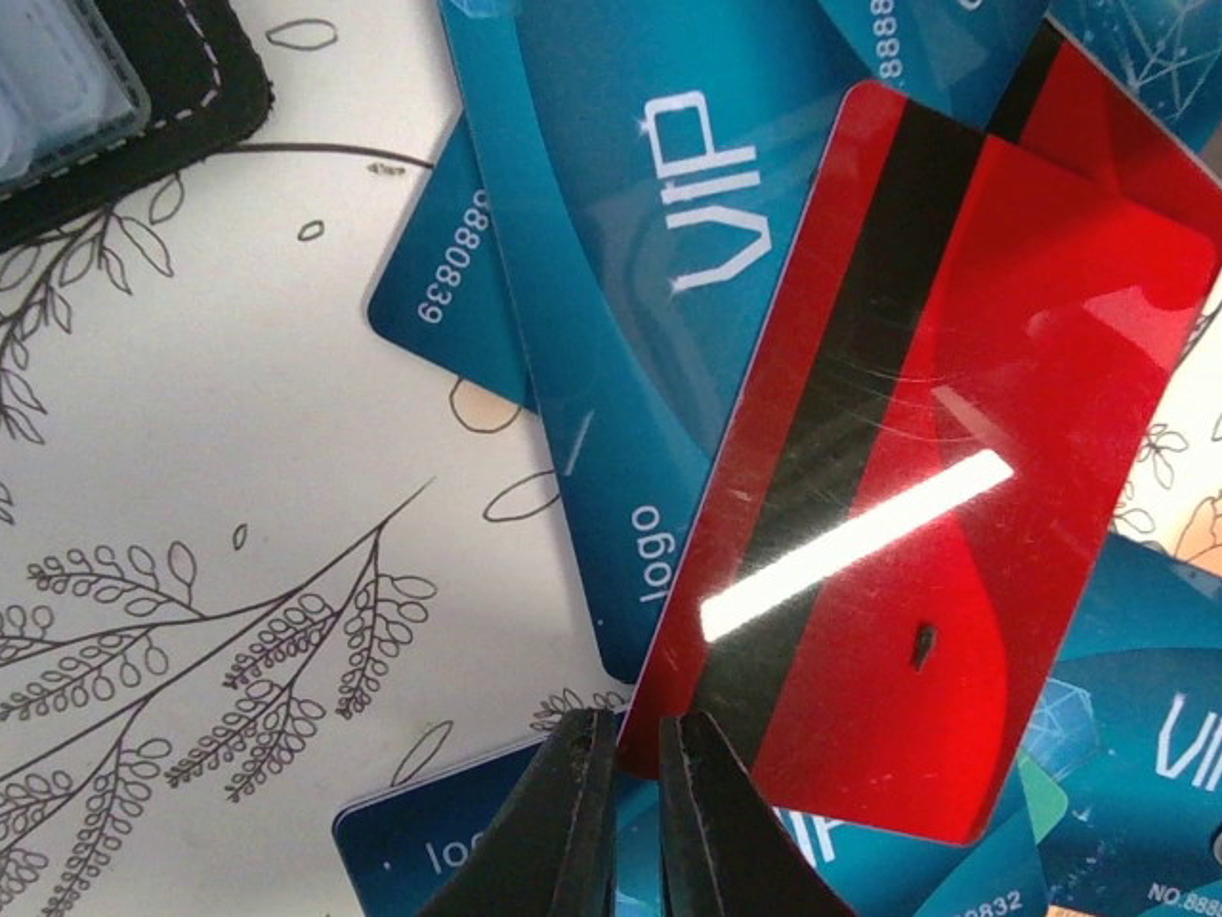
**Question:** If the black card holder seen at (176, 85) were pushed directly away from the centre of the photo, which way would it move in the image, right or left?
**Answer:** left

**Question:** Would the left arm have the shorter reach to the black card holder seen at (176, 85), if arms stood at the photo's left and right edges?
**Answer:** yes

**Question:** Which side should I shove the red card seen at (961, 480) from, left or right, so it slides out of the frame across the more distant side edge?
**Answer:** right

